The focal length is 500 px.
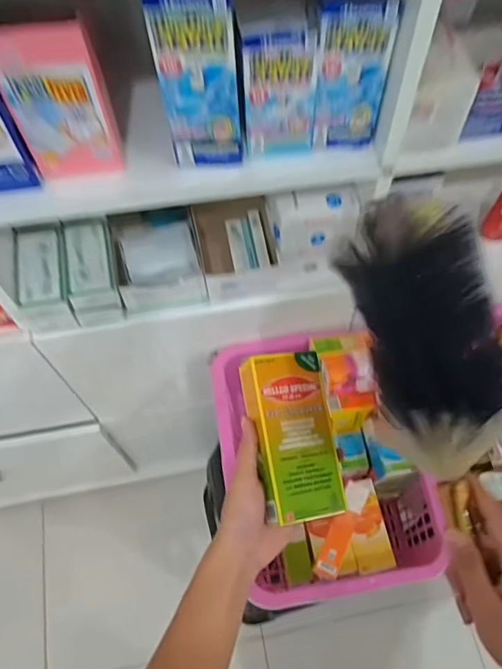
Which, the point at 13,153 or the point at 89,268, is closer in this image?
the point at 13,153

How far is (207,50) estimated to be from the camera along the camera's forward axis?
19.62 inches

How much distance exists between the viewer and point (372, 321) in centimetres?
38.2

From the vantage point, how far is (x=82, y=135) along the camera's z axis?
562 mm

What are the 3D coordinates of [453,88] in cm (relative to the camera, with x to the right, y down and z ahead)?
(21.2, -25.1, 54.8)

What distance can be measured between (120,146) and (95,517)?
1.011 metres

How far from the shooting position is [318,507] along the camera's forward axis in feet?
1.271

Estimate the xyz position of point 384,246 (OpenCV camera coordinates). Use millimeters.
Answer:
(95, -60, 362)

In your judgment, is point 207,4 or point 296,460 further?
point 207,4

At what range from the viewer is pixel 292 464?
0.395 meters

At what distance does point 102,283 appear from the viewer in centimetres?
71.3

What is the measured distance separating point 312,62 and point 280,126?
7.0 centimetres

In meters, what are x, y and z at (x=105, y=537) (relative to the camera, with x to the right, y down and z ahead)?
(-0.384, 0.541, 1.296)

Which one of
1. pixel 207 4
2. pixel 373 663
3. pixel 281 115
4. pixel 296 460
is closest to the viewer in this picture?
pixel 296 460

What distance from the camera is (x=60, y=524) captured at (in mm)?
1241

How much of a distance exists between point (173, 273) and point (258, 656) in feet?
2.942

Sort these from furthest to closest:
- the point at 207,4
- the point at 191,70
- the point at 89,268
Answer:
the point at 89,268
the point at 191,70
the point at 207,4

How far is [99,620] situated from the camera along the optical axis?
1.212 metres

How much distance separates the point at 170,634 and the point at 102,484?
1.040 m

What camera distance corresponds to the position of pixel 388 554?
0.716 meters

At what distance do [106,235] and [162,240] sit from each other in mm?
83

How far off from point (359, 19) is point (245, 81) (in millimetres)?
117
